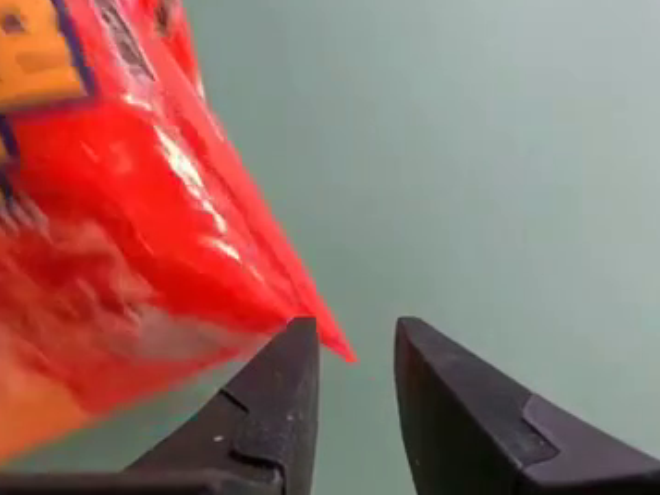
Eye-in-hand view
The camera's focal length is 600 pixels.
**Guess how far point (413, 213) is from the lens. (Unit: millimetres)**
179 millimetres

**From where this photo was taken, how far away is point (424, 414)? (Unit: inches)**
3.6 inches

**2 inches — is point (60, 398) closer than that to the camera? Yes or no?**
No

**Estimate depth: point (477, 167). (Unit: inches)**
7.4 inches

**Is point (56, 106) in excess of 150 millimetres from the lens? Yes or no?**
No

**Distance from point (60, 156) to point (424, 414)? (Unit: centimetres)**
8.1 centimetres

